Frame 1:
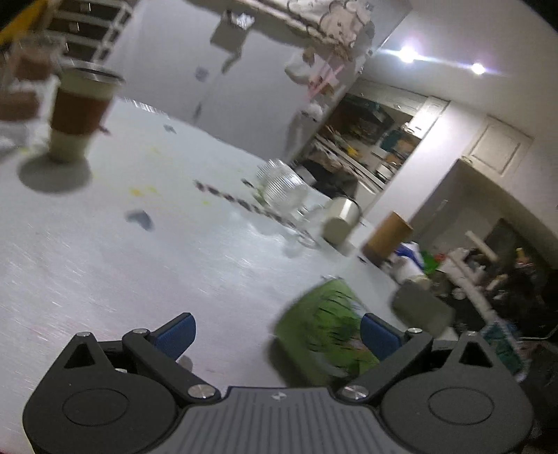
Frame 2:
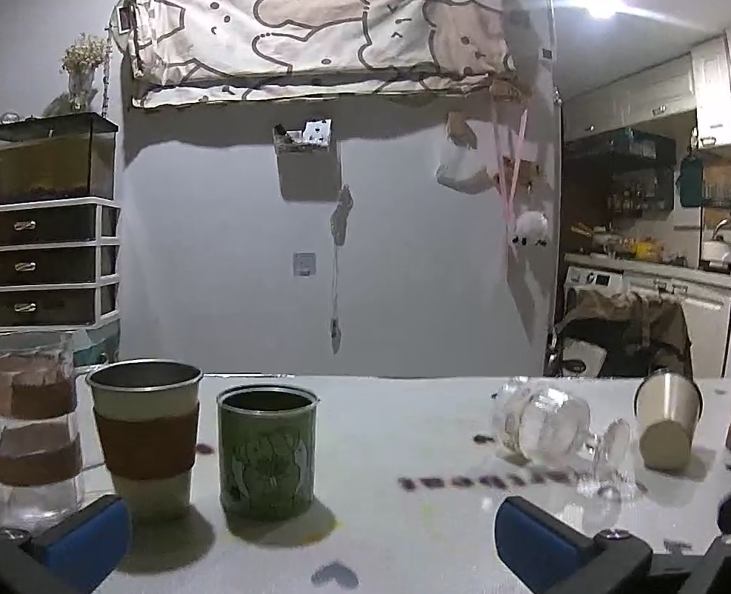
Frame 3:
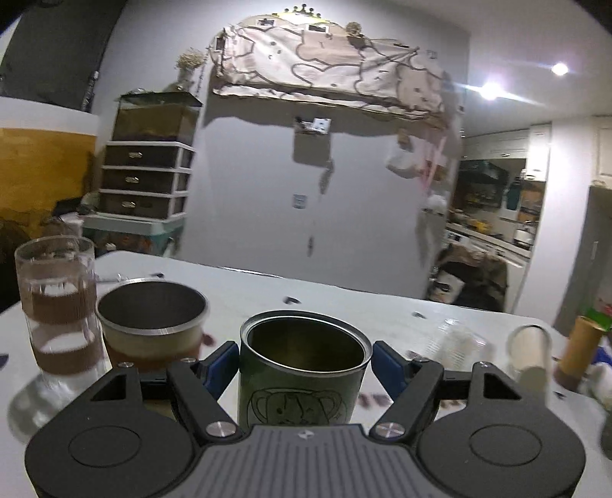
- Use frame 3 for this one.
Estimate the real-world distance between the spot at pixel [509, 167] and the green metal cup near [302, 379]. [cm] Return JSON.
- {"result_cm": 306.4}
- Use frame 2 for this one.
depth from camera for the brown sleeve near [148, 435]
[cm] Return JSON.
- {"result_cm": 32.5}
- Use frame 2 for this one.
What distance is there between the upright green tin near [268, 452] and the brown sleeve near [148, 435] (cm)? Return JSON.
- {"result_cm": 8.2}
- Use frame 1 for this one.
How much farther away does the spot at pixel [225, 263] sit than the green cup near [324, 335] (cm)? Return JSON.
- {"result_cm": 8.9}
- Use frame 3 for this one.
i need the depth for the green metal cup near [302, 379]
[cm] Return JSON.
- {"result_cm": 11.6}
